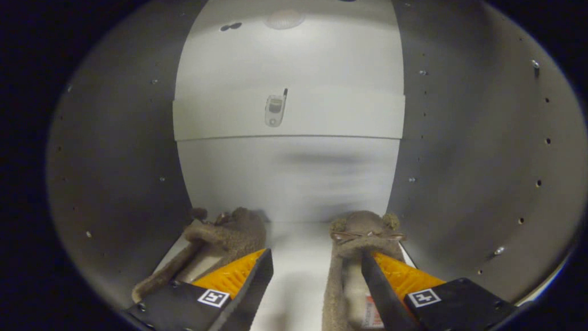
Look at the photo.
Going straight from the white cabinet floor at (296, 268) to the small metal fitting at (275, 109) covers 23.2 centimetres.
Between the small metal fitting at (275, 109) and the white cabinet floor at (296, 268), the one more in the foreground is the white cabinet floor.
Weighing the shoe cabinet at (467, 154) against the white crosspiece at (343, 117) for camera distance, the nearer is the shoe cabinet.
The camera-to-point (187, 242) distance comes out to 24.1 centimetres.
